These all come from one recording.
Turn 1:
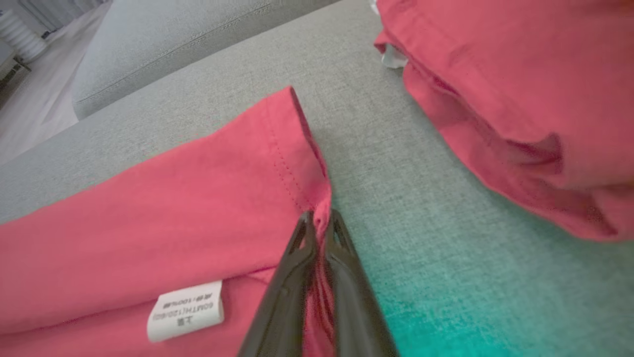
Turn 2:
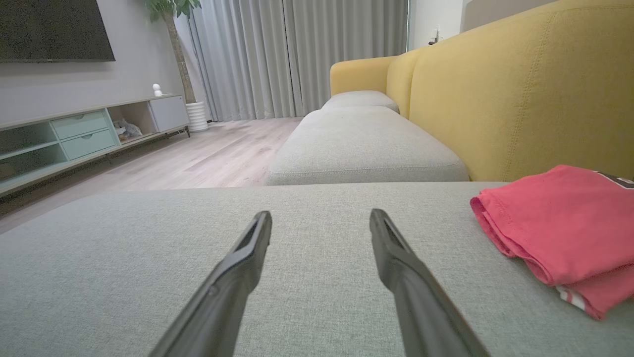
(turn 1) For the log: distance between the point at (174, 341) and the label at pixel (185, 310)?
Approximately 0.014m.
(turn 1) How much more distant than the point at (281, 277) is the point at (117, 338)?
0.027m more distance.
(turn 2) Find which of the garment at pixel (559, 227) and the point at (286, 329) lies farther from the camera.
The more distant is the garment at pixel (559, 227).
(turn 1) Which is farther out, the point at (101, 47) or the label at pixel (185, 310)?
The farther one is the point at (101, 47).
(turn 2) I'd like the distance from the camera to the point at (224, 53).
The camera is 3.466m from the point at (224, 53).
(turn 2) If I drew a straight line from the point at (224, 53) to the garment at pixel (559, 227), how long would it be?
It's about 4.173m.
